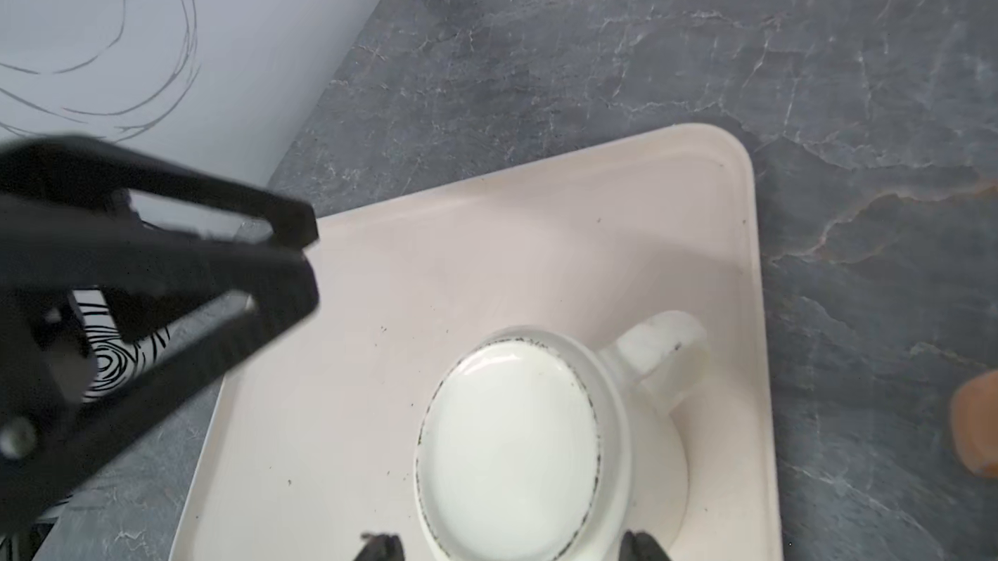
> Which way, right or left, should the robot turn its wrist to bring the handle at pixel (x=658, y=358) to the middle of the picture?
right
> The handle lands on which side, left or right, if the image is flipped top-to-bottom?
right
